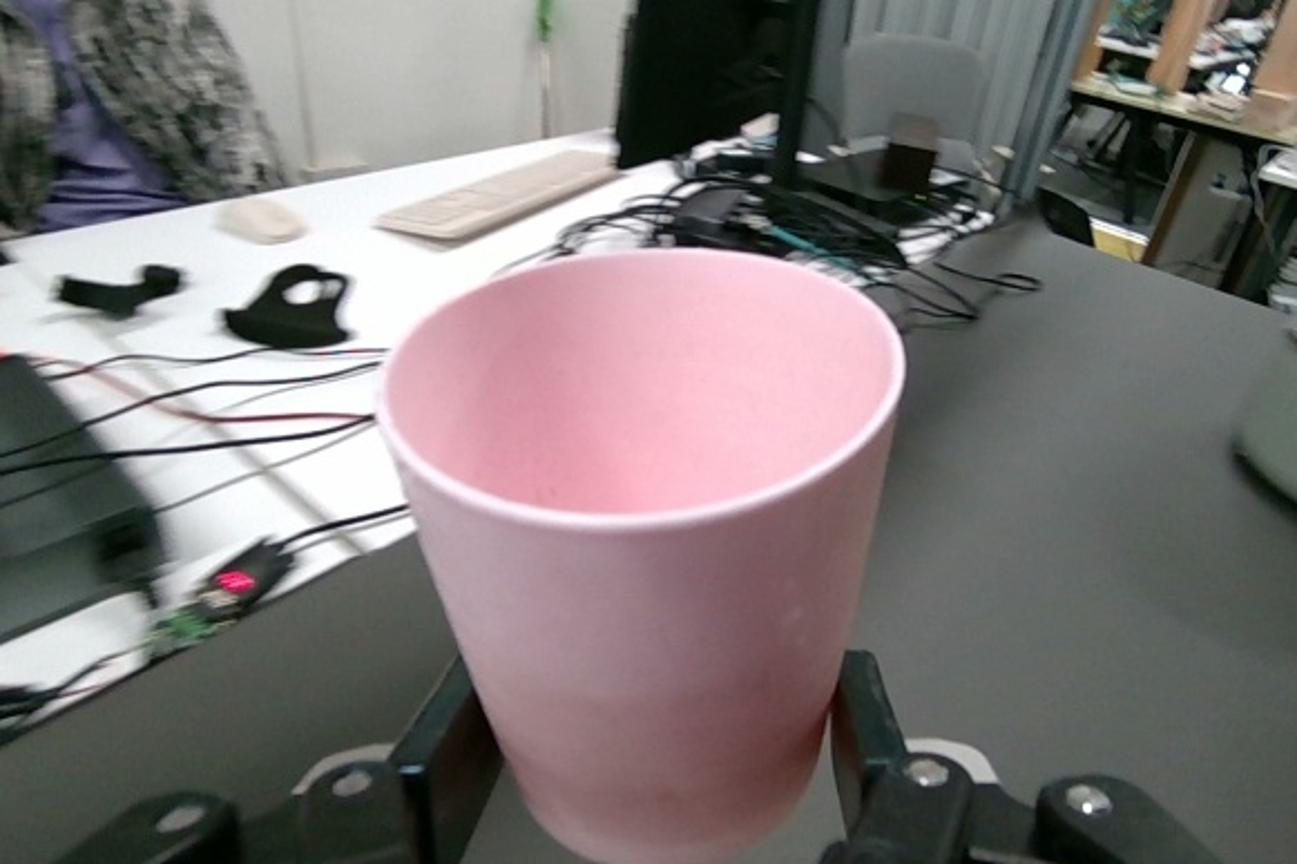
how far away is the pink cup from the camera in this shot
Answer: 6.2 in.
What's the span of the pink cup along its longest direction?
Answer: 3.8 in.
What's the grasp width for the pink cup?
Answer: 2.3 in.
